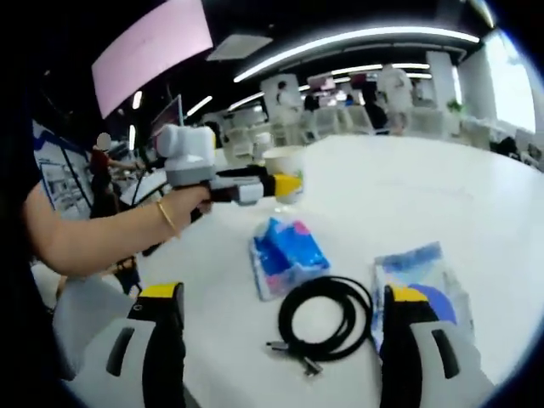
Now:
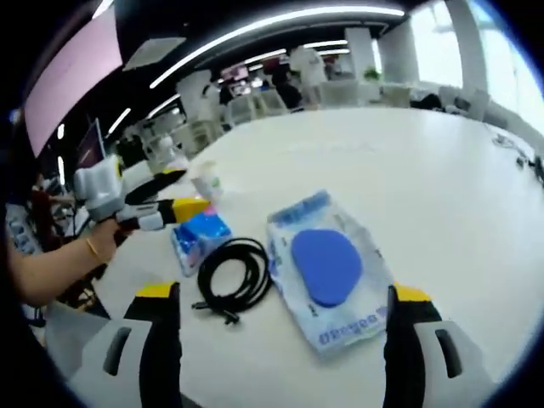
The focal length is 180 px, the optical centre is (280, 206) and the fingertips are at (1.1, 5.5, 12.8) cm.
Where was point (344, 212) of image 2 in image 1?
[452, 270]
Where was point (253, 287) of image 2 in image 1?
[345, 337]
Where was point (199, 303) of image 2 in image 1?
[277, 343]
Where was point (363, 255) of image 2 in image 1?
[460, 324]
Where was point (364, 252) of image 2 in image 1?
[461, 321]
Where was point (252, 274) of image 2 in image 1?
[348, 322]
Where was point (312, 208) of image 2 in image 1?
[423, 259]
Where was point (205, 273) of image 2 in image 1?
[288, 305]
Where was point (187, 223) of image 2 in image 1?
[274, 236]
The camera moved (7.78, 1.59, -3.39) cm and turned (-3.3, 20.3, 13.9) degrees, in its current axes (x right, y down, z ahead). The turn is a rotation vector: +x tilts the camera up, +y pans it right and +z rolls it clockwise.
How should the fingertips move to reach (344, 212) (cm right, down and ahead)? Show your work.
In image 1: (452, 270)
Lens distortion: too large to triangulate
Estimated depth ≈ 24.5 cm
Right of the camera ≈ 9.2 cm
Down from the camera ≈ 0.7 cm
Offset = (right, down, depth) - fingertips = (9.2, 0.7, 24.5) - (1.1, 5.5, 12.8) = (8.1, -4.8, 11.7) cm
Between the fingers? no
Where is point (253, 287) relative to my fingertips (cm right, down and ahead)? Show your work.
In image 1: (345, 337)
Lens distortion: too large to triangulate
Estimated depth ≈ 20.4 cm
Right of the camera ≈ -3.2 cm
Down from the camera ≈ 9.9 cm
Offset = (right, down, depth) - fingertips = (-3.2, 9.9, 20.4) - (1.1, 5.5, 12.8) = (-4.3, 4.4, 7.6) cm
Between the fingers? no
